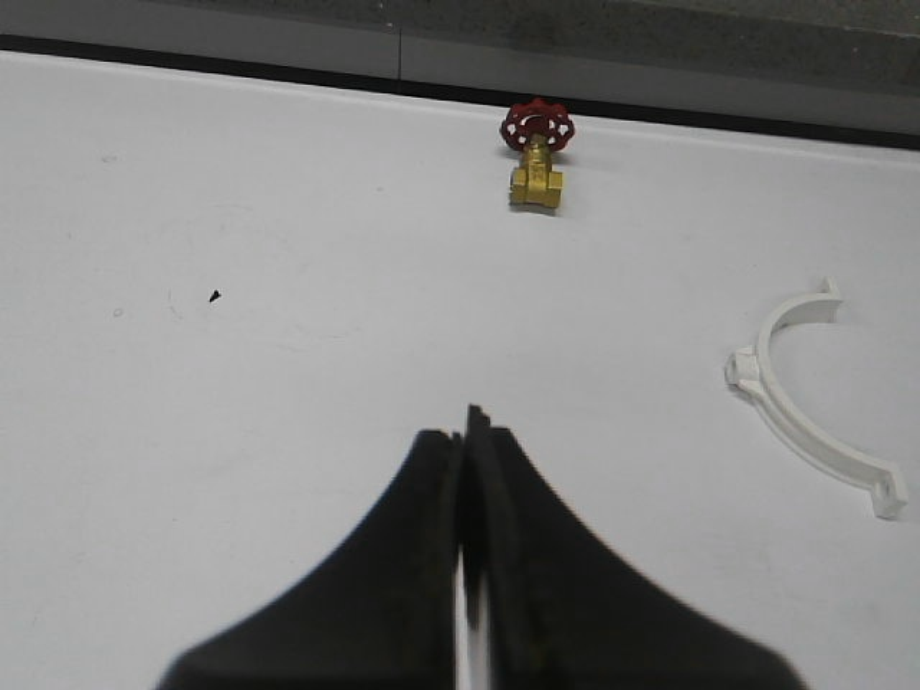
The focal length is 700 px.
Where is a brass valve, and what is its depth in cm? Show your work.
Location: (538, 128)
Endpoints: (522, 204), (543, 102)
Size in pixels = √((543 - 522)² + (204 - 102)²) = 104 px
True size ≈ 7.1 cm
Distance from the camera = focal length · true size / size in pixels = 700 · 7.1 / 104 = 47.8 cm
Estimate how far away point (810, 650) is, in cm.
31.0
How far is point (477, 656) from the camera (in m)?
0.083
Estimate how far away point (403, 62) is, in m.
0.543
